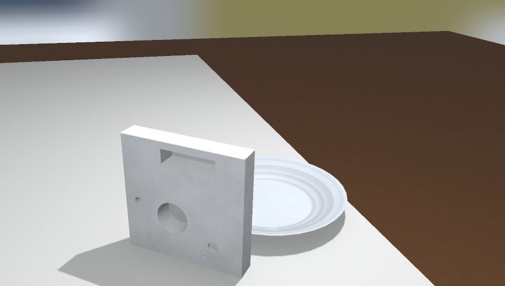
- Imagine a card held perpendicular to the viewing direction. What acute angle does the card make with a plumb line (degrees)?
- Approx. 24°.
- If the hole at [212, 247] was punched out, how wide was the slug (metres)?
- Approx. 0.012 m.
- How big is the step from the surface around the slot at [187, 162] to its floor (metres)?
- Approx. 0.022 m.
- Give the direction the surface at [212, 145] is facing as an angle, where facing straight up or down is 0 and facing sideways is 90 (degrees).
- Approx. 0°.
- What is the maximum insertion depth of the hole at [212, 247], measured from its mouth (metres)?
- Approx. 0.003 m.
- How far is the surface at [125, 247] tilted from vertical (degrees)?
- Approx. 90°.
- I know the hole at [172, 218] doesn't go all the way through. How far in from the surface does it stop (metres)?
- Approx. 0.023 m.
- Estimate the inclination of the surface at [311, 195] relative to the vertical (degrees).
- Approx. 70°.
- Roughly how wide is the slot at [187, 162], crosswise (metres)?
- Approx. 0.017 m.
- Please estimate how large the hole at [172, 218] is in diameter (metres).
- Approx. 0.037 m.
